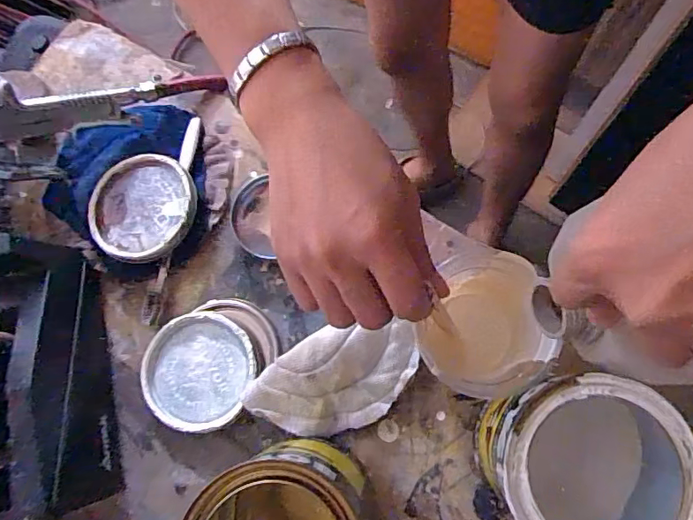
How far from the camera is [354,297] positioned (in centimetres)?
27.7

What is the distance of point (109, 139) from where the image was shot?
0.48m

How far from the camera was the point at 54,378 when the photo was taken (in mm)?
377

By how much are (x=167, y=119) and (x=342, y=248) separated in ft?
0.99

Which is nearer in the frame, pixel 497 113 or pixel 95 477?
pixel 95 477

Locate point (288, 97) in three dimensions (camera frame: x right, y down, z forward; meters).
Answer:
(-0.031, -0.087, 0.281)

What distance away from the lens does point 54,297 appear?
0.40m

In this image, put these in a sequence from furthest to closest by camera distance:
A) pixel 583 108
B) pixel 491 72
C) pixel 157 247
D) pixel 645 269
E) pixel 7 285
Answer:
1. pixel 583 108
2. pixel 491 72
3. pixel 157 247
4. pixel 7 285
5. pixel 645 269

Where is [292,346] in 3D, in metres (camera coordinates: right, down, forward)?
(-0.044, 0.072, 0.433)

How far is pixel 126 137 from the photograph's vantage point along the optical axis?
473mm

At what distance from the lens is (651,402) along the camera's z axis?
0.920 feet

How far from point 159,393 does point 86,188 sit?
0.19 m

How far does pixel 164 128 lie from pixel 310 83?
0.804 ft

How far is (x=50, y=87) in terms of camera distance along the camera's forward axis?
50.8cm

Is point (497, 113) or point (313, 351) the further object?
point (497, 113)

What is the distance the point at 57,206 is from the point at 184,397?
211 mm

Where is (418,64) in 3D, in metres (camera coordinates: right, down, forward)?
(0.100, -0.273, 0.720)

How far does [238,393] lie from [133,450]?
0.10 meters

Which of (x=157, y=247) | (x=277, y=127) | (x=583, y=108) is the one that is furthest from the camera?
(x=583, y=108)

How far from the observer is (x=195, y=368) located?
0.43 meters

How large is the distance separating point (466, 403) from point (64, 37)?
50.6 centimetres

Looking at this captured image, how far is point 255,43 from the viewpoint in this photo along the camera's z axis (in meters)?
0.28

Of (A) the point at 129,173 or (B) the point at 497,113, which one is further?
(B) the point at 497,113
